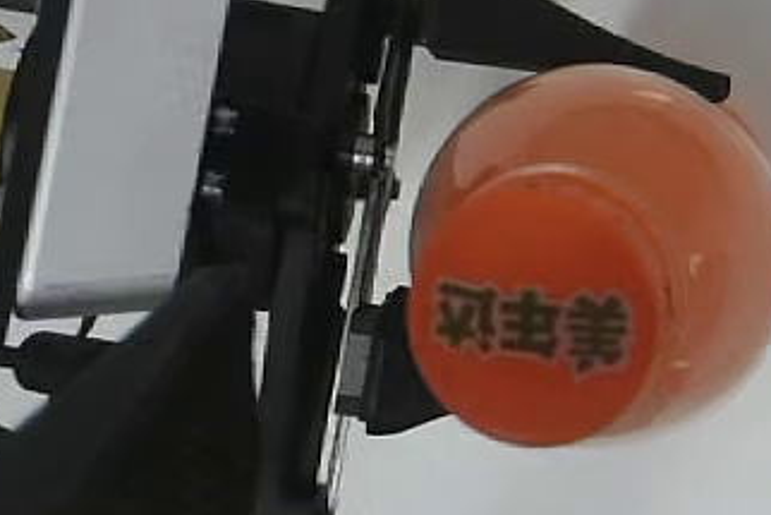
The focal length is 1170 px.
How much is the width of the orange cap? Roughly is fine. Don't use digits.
Three centimetres
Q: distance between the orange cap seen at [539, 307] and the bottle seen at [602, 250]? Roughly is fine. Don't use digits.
One centimetre
